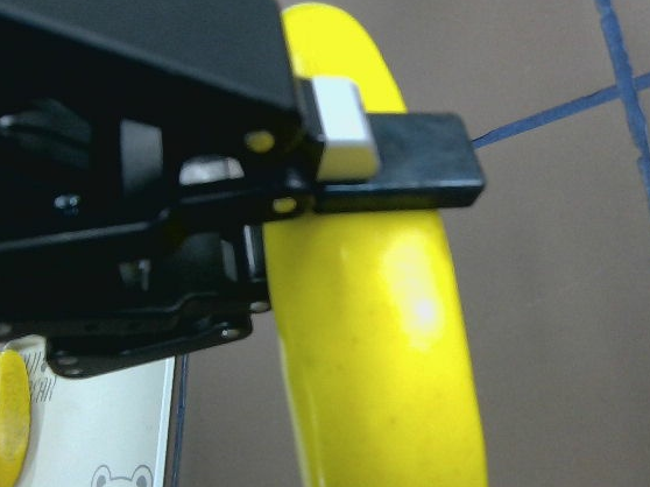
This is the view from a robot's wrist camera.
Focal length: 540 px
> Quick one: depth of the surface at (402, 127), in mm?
The camera is 106mm from the surface at (402, 127).
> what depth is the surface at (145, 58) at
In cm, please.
Looks like 6.2cm.
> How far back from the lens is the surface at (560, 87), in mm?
Somewhere near 350mm.
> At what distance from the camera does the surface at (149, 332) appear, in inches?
It's 5.3in away.
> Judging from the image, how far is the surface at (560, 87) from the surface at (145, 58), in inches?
roughly 13.6in
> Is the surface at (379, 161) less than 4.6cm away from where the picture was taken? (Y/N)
N
